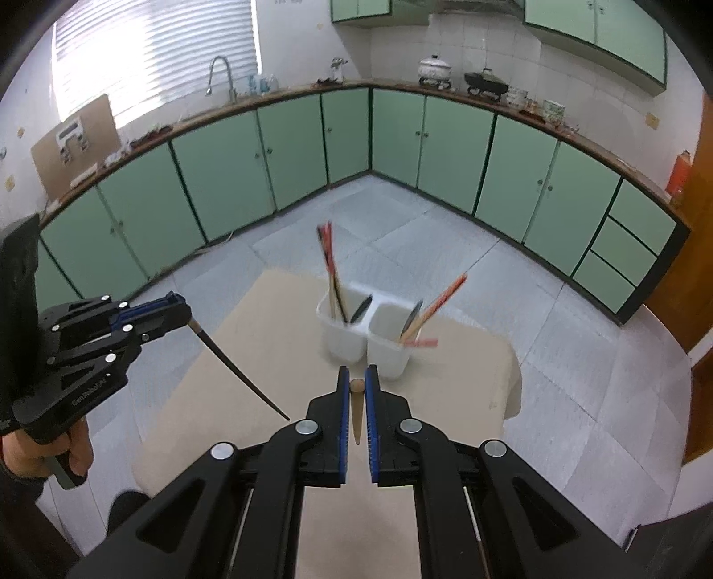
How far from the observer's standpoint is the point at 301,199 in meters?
1.836

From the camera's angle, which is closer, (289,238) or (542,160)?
(542,160)

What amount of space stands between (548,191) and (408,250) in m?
0.870

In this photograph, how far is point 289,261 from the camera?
1.418m

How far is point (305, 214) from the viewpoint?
5.605 feet

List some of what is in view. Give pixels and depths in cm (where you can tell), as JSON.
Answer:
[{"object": "white two-compartment holder", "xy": [343, 343], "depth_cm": 43.5}, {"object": "tabletop", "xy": [276, 356], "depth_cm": 49.1}, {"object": "pale wooden chopstick", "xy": [355, 412]}]

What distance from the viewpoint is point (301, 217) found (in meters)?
1.685

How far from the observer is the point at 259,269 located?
4.535 feet

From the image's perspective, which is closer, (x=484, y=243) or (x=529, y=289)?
(x=529, y=289)

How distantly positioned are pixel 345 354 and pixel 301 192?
154.7 cm

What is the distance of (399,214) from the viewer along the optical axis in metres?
1.691

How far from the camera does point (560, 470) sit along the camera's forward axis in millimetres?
682

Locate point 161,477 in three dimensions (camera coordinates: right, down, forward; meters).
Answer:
(-0.351, 0.314, 0.322)

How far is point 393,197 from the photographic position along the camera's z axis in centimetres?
184.1

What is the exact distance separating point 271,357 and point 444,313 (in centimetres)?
88.8

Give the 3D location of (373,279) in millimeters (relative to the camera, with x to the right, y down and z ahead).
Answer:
(83, -114, 1320)

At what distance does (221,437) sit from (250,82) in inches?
83.50

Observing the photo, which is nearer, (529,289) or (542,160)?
(542,160)
